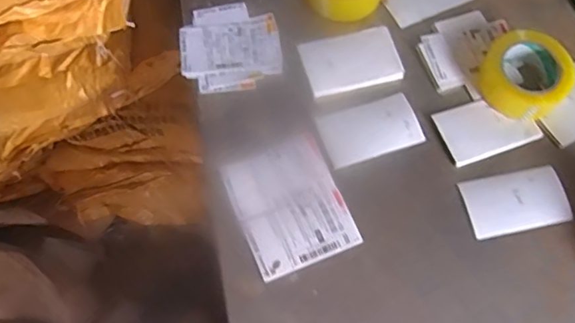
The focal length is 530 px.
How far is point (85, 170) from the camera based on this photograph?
108.3cm

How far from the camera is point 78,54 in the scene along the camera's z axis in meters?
0.865

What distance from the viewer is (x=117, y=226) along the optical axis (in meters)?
1.342

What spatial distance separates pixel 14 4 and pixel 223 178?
369mm

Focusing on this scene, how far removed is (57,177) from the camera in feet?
3.617

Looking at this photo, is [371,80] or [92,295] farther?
[92,295]

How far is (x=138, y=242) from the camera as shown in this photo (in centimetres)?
133.3

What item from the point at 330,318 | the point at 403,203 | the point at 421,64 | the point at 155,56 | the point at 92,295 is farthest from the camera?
the point at 92,295

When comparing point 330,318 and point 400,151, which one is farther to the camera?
point 400,151

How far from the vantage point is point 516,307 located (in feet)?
1.972

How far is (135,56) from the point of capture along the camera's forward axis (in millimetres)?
894

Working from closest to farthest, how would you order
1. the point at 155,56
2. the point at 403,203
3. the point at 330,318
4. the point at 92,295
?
the point at 330,318 < the point at 403,203 < the point at 155,56 < the point at 92,295

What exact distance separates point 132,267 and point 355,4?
0.904 m

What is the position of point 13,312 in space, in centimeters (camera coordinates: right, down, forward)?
(-65.5, 36.2, 127.0)

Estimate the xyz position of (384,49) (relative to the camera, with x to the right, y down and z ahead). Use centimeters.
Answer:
(13.3, -15.3, 72.7)

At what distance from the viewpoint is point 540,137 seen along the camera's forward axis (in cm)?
68.8

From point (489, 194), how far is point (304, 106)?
261mm

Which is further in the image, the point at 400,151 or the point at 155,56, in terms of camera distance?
the point at 155,56

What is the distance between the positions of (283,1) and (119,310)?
36.25 inches

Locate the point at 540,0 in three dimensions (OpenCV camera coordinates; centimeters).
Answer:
(37.1, -23.5, 77.2)

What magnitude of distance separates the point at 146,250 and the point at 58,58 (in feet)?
1.979

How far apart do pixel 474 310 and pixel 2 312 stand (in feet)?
3.700

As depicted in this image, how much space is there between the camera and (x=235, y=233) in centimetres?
63.7
